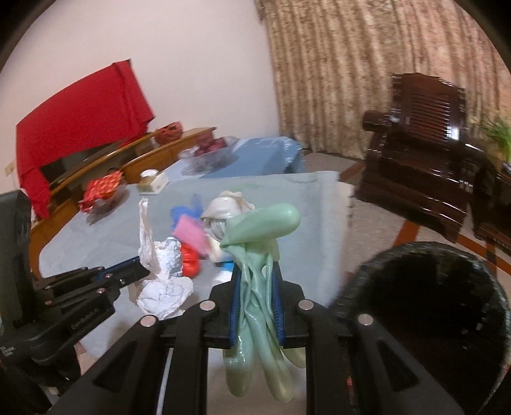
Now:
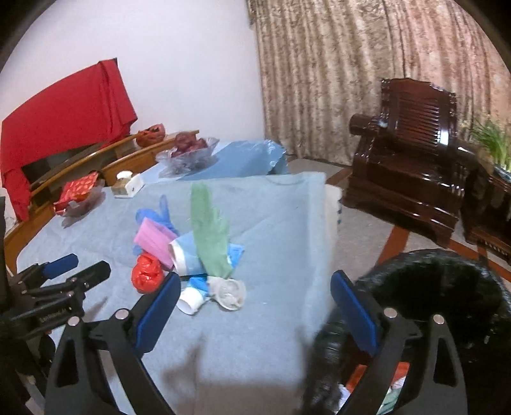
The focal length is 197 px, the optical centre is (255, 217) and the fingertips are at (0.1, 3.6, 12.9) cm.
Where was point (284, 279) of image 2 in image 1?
[303, 265]
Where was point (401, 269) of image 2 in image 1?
[399, 257]
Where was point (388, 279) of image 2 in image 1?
[387, 265]
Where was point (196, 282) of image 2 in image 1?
[230, 268]
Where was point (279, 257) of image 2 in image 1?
[298, 247]
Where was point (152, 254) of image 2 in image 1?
[190, 245]
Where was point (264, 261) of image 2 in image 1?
[286, 250]
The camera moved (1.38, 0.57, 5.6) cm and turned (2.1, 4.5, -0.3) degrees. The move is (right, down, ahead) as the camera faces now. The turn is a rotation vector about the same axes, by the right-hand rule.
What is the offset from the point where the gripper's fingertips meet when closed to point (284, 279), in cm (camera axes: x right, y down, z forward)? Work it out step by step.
Match in image 1: (303, 265)
Lens distortion: small
With the camera's turn undone = (303, 265) rotated by (-2.1, -4.5, 0.3) degrees = (287, 272)
Disparity in y = 272 − 279 = -7 px, too small to triangulate
Depth by eye ≈ 23.8 cm
Right of the camera ≈ 3.6 cm
Down from the camera ≈ 7.8 cm
From the fingertips = (right, down, depth) − fingertips = (3.6, 7.8, 23.8) − (0.1, 3.6, 12.9) = (3.5, 4.2, 10.9) cm
Between the fingers? no
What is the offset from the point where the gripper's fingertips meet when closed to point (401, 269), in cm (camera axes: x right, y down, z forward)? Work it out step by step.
Match in image 1: (399, 257)
Lens distortion: too large to triangulate
Depth by eye ≈ 18.7 cm
Right of the camera ≈ 17.9 cm
Down from the camera ≈ 6.4 cm
From the fingertips = (right, down, depth) − fingertips = (17.9, 6.4, 18.7) − (0.1, 3.6, 12.9) = (17.8, 2.8, 5.8) cm
Between the fingers? no
